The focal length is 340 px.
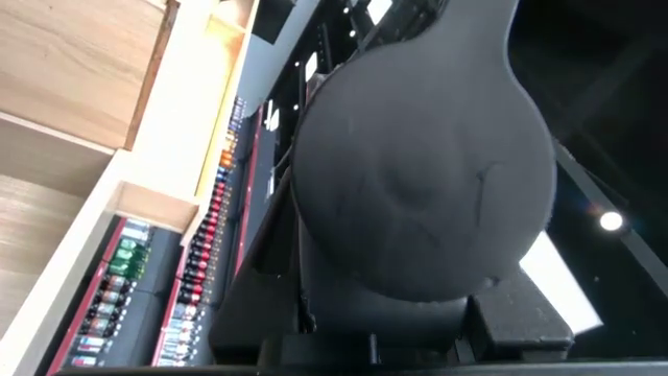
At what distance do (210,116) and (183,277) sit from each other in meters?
1.522

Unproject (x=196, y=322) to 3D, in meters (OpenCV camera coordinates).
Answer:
(-0.851, 0.845, 2.077)

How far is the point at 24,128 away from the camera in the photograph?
0.587 meters

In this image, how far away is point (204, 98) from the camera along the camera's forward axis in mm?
1133

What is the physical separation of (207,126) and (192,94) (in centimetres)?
16.6

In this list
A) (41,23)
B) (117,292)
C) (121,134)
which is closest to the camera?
(41,23)

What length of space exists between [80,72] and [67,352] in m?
1.531

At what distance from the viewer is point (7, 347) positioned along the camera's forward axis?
14.95 inches

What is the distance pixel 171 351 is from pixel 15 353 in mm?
1786

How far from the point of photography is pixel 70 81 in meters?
0.559

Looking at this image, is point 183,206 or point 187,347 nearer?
point 183,206

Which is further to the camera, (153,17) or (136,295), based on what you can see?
(136,295)

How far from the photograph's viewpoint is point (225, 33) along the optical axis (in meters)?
1.412

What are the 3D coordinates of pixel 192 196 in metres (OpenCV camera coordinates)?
(-0.340, 0.028, 0.811)

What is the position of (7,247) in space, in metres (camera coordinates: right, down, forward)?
(-0.556, 0.106, 0.570)

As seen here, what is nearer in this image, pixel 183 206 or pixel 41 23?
pixel 41 23

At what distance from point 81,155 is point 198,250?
1.918 meters

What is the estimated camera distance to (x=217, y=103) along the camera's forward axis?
113.7cm

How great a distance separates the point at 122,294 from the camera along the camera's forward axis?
72.25 inches

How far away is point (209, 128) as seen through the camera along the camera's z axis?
3.388 ft

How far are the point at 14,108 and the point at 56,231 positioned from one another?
226mm

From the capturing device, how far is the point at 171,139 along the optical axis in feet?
3.058

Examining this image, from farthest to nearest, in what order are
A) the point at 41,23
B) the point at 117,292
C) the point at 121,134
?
the point at 117,292 > the point at 121,134 > the point at 41,23
